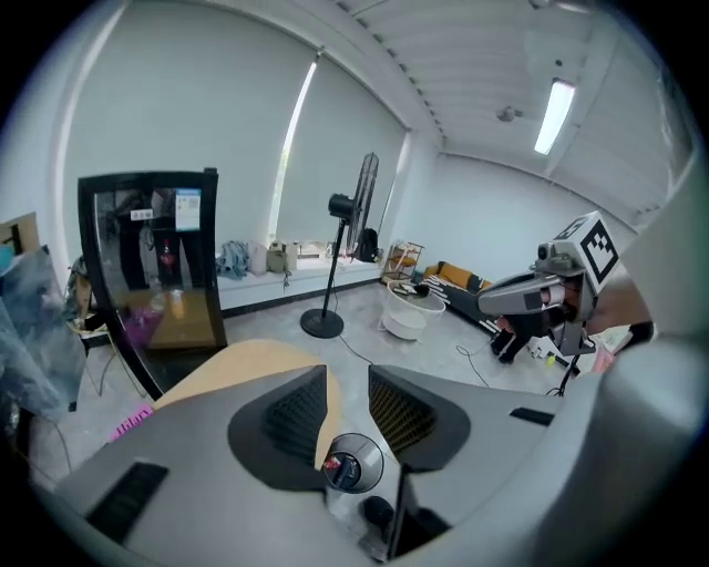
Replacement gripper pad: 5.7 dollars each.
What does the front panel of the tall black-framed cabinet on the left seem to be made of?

It seems to be made of glass, since it is shiny and reflective.

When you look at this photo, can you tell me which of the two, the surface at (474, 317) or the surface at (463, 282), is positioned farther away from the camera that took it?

surface at (463, 282)

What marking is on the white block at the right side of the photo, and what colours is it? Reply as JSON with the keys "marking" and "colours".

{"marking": "square grid-like marker", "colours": ["black", "white"]}

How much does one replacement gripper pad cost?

One replacement gripper pad costs 5.7 dollars.

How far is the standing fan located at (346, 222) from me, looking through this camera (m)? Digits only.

1.17

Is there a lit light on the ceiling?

Yes, a bright rectangular light is on overhead.

